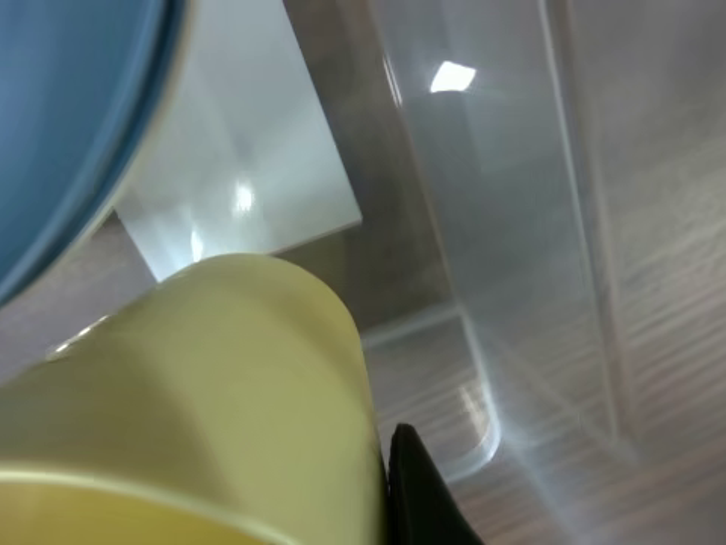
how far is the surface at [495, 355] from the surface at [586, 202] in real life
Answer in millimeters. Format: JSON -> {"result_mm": 66}
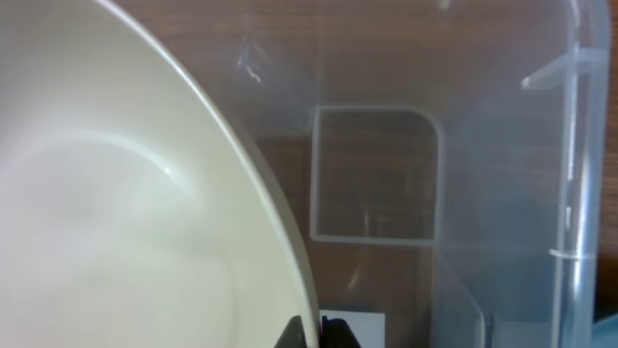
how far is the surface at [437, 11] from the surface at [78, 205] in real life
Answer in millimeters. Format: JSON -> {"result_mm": 198}
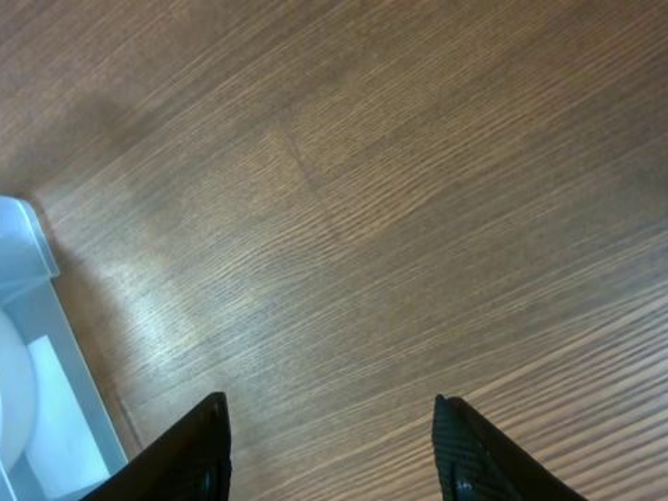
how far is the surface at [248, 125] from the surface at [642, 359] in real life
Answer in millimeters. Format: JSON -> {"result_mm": 290}
